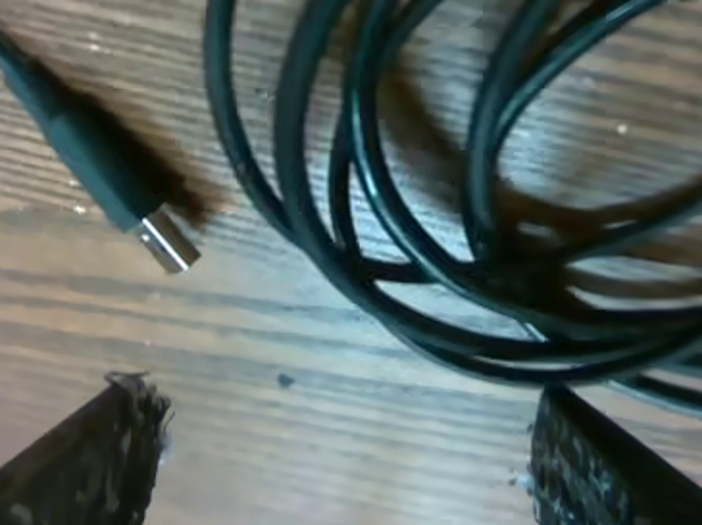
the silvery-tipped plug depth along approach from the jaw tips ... 0.04 metres
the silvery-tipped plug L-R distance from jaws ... 0.04 metres left
